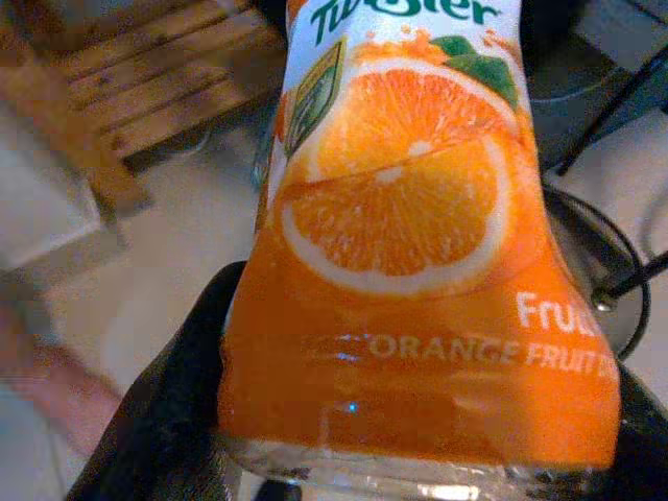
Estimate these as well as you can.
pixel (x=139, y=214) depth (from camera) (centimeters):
84
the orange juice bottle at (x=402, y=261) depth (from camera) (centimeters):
6
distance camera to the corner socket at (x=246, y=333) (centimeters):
not in the image
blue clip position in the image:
no blue clip in view
